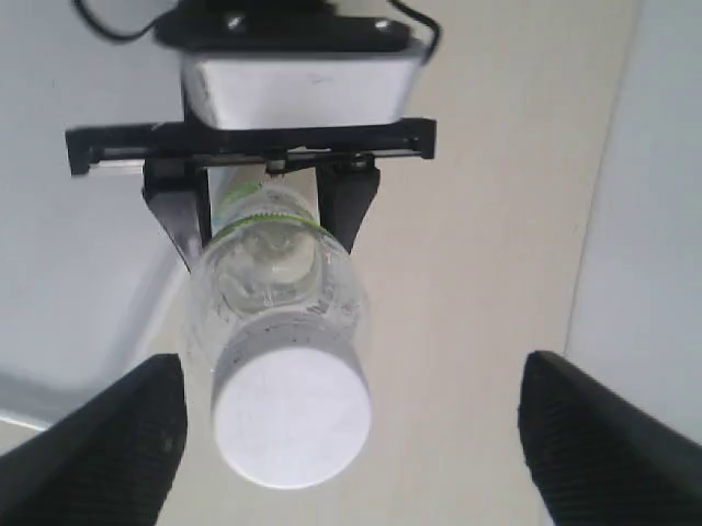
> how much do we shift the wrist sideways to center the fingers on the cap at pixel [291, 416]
left by 0.6 inches
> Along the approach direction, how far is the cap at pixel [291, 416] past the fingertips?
~0.4 inches
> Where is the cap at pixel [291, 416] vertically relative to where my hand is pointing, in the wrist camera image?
down by 0.6 inches
